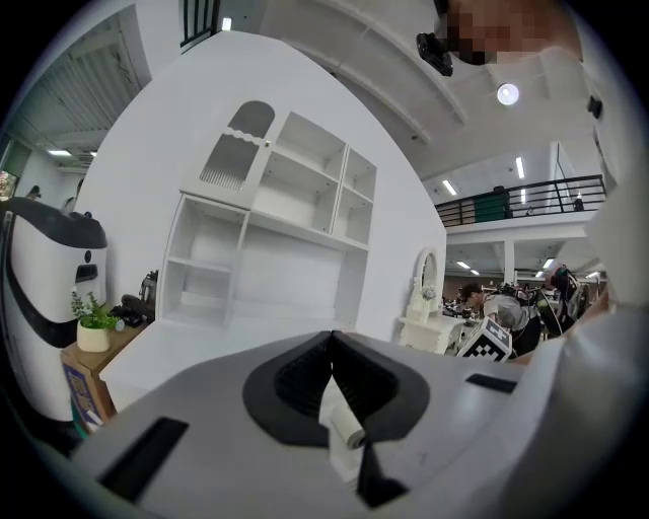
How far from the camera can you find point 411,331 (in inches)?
50.64

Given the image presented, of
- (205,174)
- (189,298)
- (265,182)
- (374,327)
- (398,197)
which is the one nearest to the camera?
(205,174)

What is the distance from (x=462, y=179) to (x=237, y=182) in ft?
20.927

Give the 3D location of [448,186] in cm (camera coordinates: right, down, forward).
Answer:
(425.8, -258.2, 433.0)

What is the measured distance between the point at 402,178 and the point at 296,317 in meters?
1.774

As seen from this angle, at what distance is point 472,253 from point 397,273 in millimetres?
5354

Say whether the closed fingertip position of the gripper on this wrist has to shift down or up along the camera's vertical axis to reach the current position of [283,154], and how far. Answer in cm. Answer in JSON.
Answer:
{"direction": "up", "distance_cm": 56.1}

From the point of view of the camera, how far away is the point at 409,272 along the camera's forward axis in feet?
5.093

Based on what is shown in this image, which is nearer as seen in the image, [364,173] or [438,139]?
[364,173]

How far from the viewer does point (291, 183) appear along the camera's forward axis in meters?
0.899

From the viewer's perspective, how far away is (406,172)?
1.610 meters

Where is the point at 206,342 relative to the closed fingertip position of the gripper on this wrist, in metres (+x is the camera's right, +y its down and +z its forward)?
(-0.431, 0.237, 0.294)

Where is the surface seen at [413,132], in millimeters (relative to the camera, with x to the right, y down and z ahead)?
(2850, -4285, 3918)

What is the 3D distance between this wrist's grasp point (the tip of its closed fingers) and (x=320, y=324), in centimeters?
87.9

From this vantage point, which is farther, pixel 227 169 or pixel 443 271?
pixel 443 271

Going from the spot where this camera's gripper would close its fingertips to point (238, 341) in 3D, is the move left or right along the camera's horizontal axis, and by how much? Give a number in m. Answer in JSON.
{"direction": "left", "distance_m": 0.349}

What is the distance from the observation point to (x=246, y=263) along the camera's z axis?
83.1 centimetres

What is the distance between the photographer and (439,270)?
1.952m

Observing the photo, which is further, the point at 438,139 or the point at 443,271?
the point at 438,139

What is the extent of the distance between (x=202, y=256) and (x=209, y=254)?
4.2 centimetres

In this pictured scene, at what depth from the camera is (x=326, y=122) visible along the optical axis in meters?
1.059

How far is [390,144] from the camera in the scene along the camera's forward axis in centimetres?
150.8

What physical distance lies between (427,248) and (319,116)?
1.796 m

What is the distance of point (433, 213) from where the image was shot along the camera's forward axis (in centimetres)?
193.4

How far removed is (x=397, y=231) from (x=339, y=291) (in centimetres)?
85.5

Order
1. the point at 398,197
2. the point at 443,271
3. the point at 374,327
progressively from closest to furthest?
1. the point at 374,327
2. the point at 398,197
3. the point at 443,271

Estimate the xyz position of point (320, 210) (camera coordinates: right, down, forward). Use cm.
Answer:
(-5.0, -29.7, 91.9)
